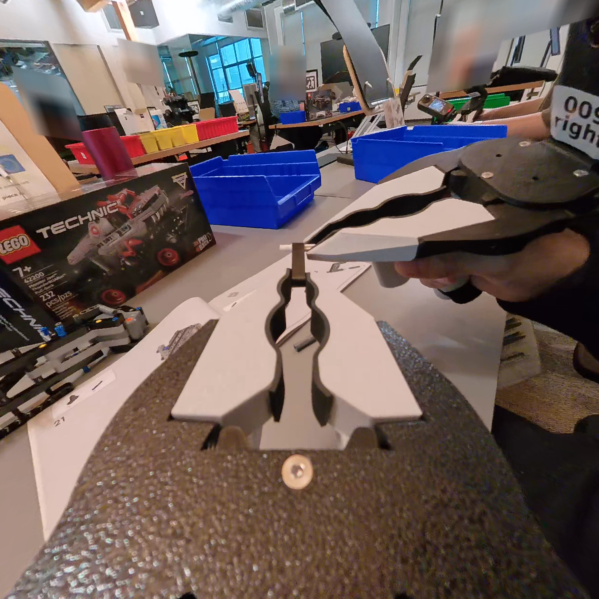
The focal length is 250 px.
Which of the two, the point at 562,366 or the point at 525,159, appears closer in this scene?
the point at 525,159

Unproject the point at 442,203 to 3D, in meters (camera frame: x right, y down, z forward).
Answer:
(0.083, -0.056, 0.146)

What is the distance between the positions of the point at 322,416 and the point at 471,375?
0.189m

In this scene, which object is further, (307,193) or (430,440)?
(307,193)

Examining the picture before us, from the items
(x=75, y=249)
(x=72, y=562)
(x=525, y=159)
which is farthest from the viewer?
(x=75, y=249)

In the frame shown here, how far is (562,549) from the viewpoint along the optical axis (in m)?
0.161

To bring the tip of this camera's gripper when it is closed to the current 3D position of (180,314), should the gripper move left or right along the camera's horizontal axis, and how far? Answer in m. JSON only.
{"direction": "left", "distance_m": 0.135}

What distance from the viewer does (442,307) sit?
27.1 cm

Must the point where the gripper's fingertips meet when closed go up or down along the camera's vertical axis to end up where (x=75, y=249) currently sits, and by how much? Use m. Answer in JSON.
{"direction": "up", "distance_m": 0.045}

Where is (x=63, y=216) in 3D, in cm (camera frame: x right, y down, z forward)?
(-26.6, -9.4, 28.3)

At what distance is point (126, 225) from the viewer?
1.110 feet

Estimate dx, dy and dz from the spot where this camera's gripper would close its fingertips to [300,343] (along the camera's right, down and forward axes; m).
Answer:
(0.001, 0.058, 0.098)

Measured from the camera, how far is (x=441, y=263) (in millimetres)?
163

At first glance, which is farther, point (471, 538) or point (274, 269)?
point (274, 269)

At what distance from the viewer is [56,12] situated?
4597 mm

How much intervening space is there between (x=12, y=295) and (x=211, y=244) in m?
0.266

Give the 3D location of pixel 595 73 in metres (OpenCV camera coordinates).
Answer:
(0.134, -0.102, 0.114)

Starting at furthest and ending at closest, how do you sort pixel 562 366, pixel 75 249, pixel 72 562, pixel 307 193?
pixel 562 366 → pixel 307 193 → pixel 75 249 → pixel 72 562

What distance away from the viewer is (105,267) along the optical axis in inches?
12.95

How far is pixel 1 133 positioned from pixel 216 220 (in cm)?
30.9

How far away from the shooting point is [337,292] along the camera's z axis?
0.374 feet

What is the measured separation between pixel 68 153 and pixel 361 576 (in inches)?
103.00

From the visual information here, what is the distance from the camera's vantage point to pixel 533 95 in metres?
1.895

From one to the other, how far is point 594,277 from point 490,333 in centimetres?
9.6

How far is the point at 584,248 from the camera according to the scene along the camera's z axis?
0.497 ft

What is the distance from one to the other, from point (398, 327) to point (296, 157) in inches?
19.79

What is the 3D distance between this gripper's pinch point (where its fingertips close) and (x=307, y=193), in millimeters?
450
